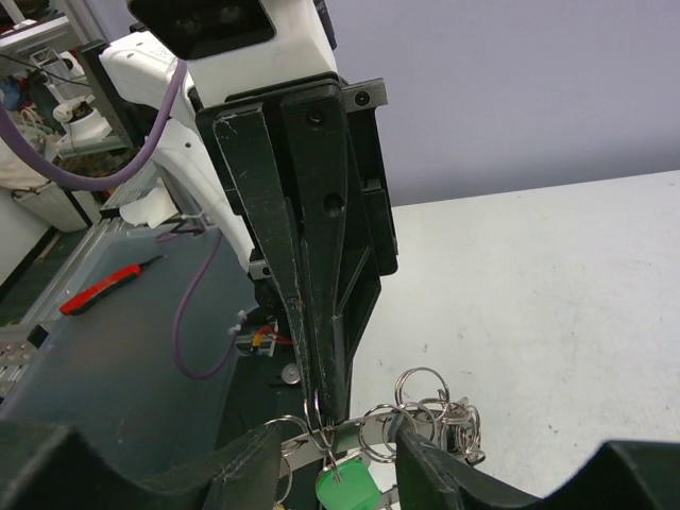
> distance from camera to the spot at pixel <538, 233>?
626mm.
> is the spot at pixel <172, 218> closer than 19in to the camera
No.
